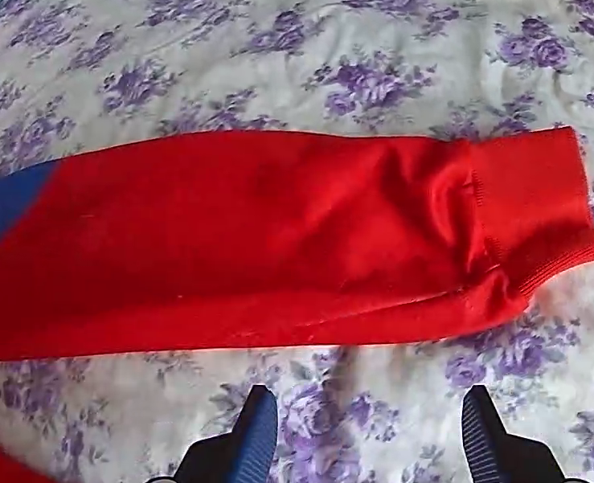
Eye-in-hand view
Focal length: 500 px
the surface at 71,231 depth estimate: 267 mm.
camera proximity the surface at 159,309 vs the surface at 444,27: The surface at 159,309.
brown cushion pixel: Not in frame.
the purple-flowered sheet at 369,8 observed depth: 296 mm.
